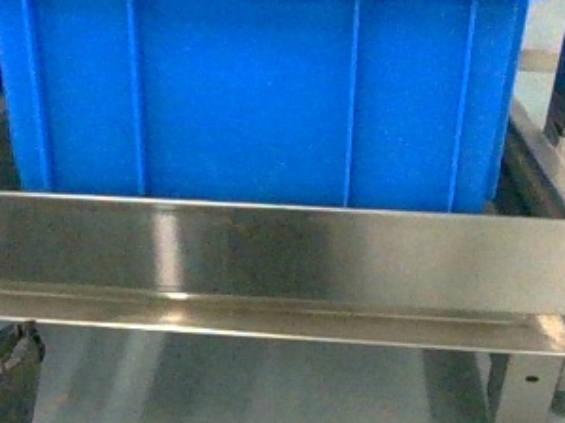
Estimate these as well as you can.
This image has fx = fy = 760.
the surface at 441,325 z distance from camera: 53.7 cm.
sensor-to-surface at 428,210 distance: 50.3 cm.
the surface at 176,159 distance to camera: 49.7 cm.
